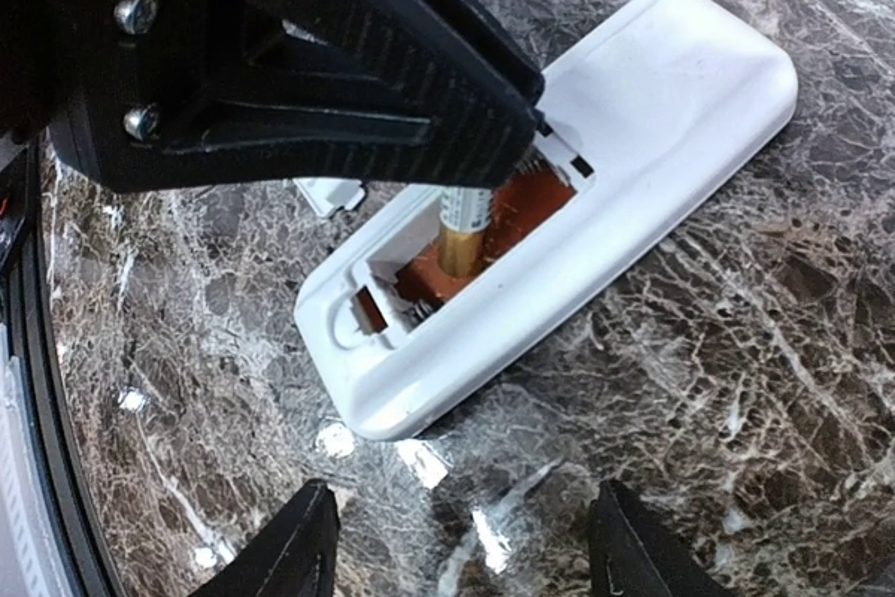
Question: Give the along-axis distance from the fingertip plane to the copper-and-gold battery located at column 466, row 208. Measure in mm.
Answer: In the pointing direction, the distance still to close between the jaws and the copper-and-gold battery located at column 466, row 208 is 28mm.

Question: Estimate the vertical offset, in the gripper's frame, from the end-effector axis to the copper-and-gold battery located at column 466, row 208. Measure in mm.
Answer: The up/down move of the end effector in its own frame that lines it up with the copper-and-gold battery located at column 466, row 208 is 53mm up.

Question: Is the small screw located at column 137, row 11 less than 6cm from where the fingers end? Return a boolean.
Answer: False

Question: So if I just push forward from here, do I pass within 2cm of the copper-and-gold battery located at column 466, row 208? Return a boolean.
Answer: False

